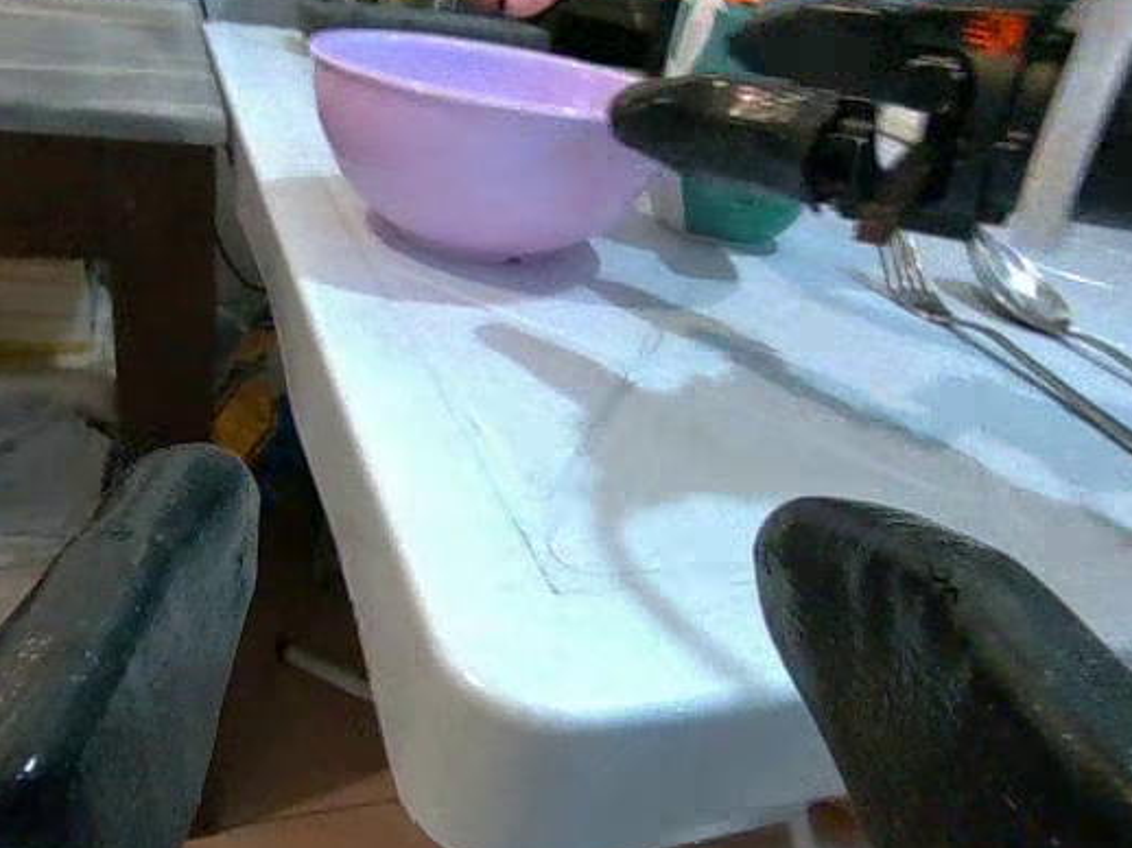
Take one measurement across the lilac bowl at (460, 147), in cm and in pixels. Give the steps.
True size ≈ 12.1 cm
Opposite edges: (324, 127), (650, 177)
Apparent size = √((650 − 324)² + (177 − 127)²) = 330 px
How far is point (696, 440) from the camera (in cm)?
25.1
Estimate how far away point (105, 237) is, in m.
0.514
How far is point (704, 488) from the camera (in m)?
0.230
